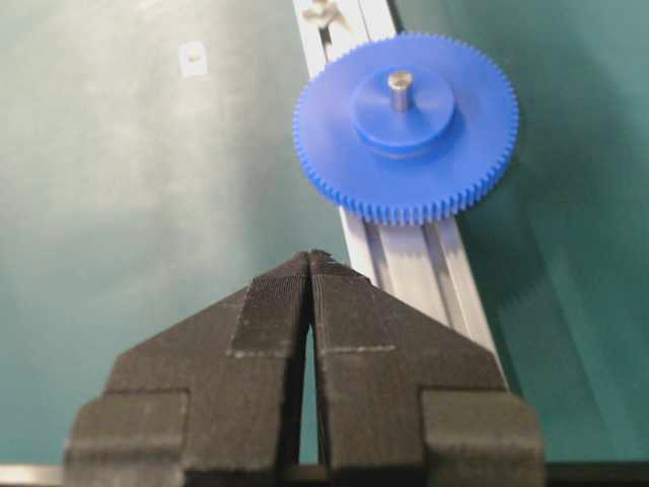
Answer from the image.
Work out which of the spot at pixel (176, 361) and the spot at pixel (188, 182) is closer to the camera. spot at pixel (176, 361)
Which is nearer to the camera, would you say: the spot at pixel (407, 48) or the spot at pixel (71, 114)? spot at pixel (407, 48)
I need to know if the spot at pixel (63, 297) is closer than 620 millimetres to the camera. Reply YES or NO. YES
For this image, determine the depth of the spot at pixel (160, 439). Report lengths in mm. 78
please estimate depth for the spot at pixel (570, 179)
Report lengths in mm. 375
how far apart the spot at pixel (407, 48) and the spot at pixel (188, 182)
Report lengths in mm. 156
